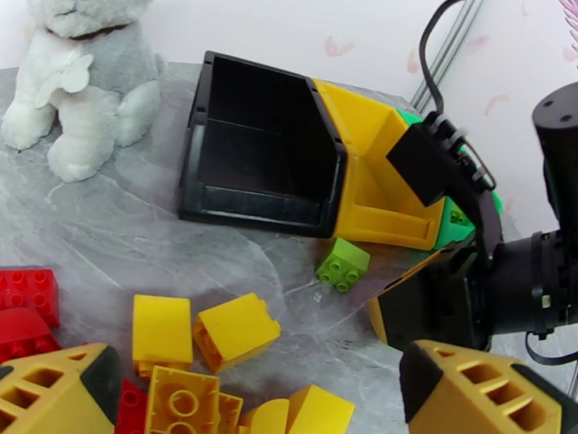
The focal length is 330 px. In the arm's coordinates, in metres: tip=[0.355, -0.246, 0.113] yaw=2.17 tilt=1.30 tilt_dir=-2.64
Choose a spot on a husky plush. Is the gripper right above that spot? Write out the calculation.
Husky plush: pixel (85, 67)
Going straight down, the gripper lands at: (223, 399)
Gap right in the image ~ -0.126 m
Gap up in the image ~ 0.163 m
Image right, in the arm's axes = (cos(yaw), sin(yaw)) = (cos(2.17), sin(2.17)) = (-0.564, 0.826)
Image up, in the arm's axes = (-sin(yaw), cos(yaw)) = (-0.826, -0.564)
Move = gap right * image right + gap up * image up = -0.126 * (-0.564, 0.826) + 0.163 * (-0.826, -0.564) = (-0.064, -0.196) m
Target = tip + move = (0.355, -0.246) + (-0.064, -0.196) = (0.291, -0.442) m
Length of the move = sqrt((-0.064)**2 + (-0.196)**2) = 0.206 m
Lined up (within 0.02 m)? 0.206 >= 0.02, so no
